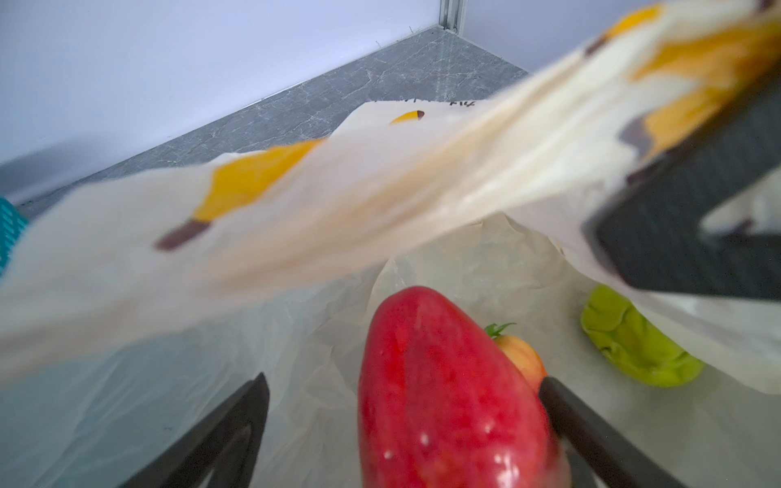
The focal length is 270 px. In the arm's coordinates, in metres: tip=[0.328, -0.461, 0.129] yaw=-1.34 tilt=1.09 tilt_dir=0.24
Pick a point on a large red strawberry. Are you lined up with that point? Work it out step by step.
Large red strawberry: pixel (443, 401)
Where the gripper would land if lowered straight down: (392, 399)
Offset right in the picture: about 0.014 m
Offset up in the picture: about -0.004 m
Picture right, in the arm's axes = (cos(yaw), sin(yaw)) = (cos(-1.34), sin(-1.34)) = (0.229, -0.973)
Picture up, in the arm's axes = (-sin(yaw), cos(yaw)) = (0.973, 0.229)
Move = offset right * picture right + offset up * picture up = 0.014 * (0.229, -0.973) + (-0.004) * (0.973, 0.229) = (-0.001, -0.015) m
New position = tip + move = (0.328, -0.461) + (-0.001, -0.015) = (0.327, -0.476) m
Distance to move = sqrt((-0.001)^2 + (-0.015)^2) = 0.015 m
Lined up (within 0.02 m)? 0.015 < 0.02, so yes
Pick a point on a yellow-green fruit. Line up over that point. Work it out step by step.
Yellow-green fruit: pixel (633, 346)
Where the gripper would land if lowered straight down: (392, 399)
Offset right in the picture: about 0.147 m
Offset up in the picture: about 0.033 m
Picture right, in the arm's axes = (cos(yaw), sin(yaw)) = (cos(-1.34), sin(-1.34)) = (0.229, -0.973)
Picture up, in the arm's axes = (-sin(yaw), cos(yaw)) = (0.973, 0.229)
Move = offset right * picture right + offset up * picture up = 0.147 * (0.229, -0.973) + 0.033 * (0.973, 0.229) = (0.066, -0.135) m
New position = tip + move = (0.328, -0.461) + (0.066, -0.135) = (0.394, -0.596) m
Distance to move = sqrt(0.066^2 + (-0.135)^2) = 0.150 m
Lined up before the move (within 0.02 m)? 0.150 >= 0.02, so no
